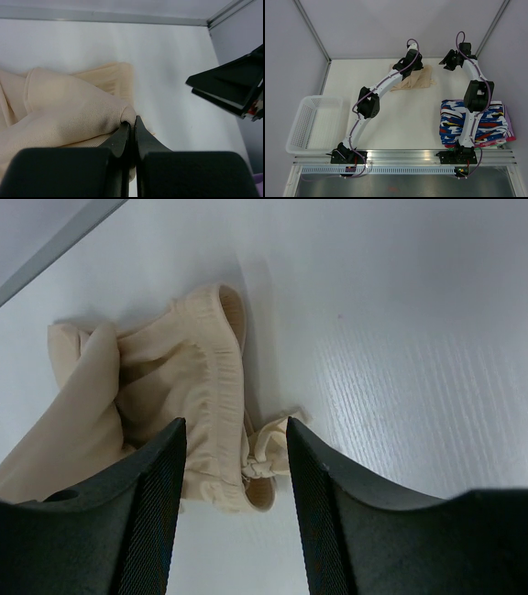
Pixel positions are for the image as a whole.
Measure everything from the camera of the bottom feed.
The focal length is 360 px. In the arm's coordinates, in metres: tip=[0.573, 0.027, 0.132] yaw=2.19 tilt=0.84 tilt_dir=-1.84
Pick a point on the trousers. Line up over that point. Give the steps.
Trousers: at (191, 375)
Going straight down, the gripper lands at: (337, 370)
Error right in the picture ≈ -0.111 m
Error up in the picture ≈ -0.014 m
Picture right, in the arm's axes = (cos(yaw), sin(yaw)) = (cos(2.19), sin(2.19)) = (-0.580, 0.814)
Picture up, in the arm's axes = (-sin(yaw), cos(yaw)) = (-0.814, -0.580)
Move = error right · picture right + error up · picture up = -0.111 · (-0.580, 0.814) + (-0.014) · (-0.814, -0.580) = (0.076, -0.082) m
Target = tip + move = (0.573, 0.027) + (0.076, -0.082) = (0.649, -0.055) m
Distance to move = √(0.076² + (-0.082)²) = 0.112 m
Lined up before moving (within 0.02 m)? 0.112 ≥ 0.02, so no
